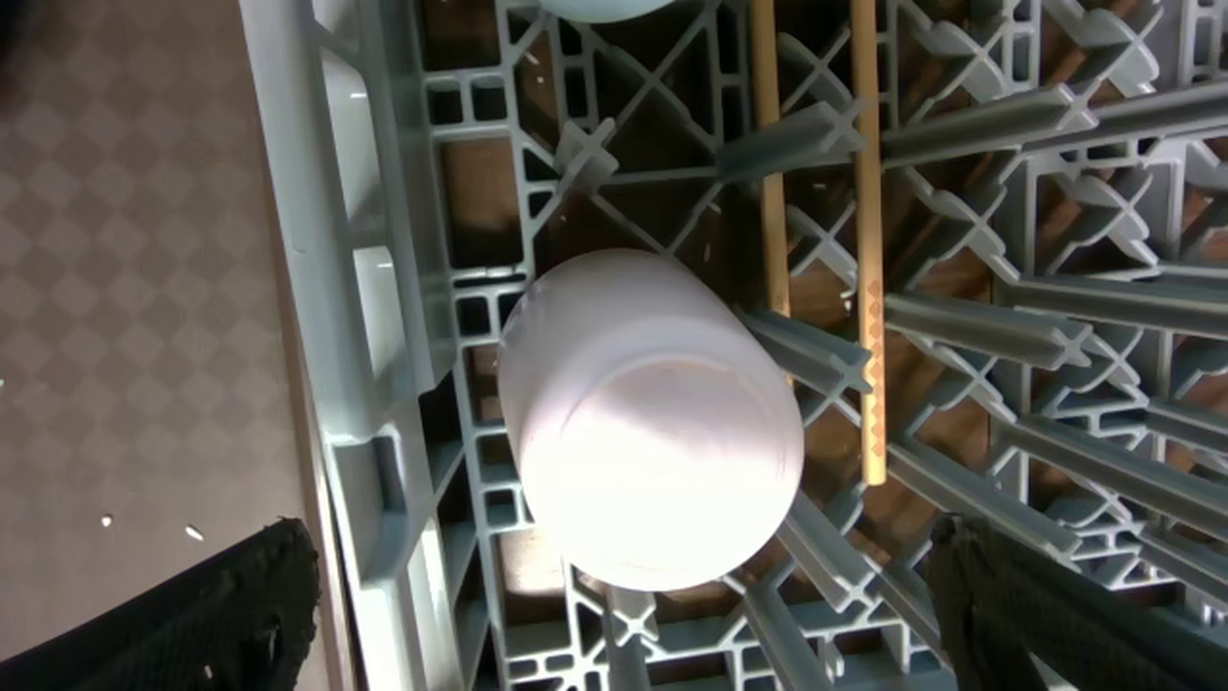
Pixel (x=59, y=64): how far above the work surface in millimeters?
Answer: 0
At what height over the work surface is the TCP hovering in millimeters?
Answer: 132
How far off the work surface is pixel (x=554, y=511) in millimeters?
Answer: 107
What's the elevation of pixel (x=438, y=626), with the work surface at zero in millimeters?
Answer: 59
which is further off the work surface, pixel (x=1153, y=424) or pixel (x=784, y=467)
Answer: pixel (x=784, y=467)
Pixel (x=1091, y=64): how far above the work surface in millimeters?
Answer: 16
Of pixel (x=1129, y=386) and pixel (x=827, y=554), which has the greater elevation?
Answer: pixel (x=827, y=554)
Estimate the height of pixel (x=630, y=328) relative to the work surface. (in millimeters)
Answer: 104
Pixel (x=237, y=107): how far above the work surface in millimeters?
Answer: 0
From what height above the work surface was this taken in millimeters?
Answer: 219
